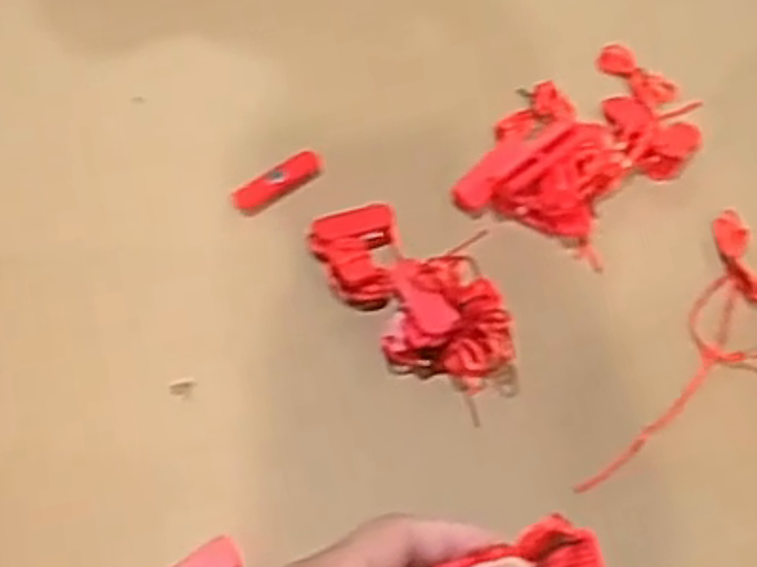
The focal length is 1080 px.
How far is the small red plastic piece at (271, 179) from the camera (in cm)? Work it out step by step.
Endpoints: (235, 208), (320, 157)
Actual size ≈ 6.3 cm
Size in the image = √((320 − 235)² + (208 − 157)²) = 99 px
Distance from the camera = focal length × actual size / size in the image = 1080 × 6.3 / 99 = 68.7 cm
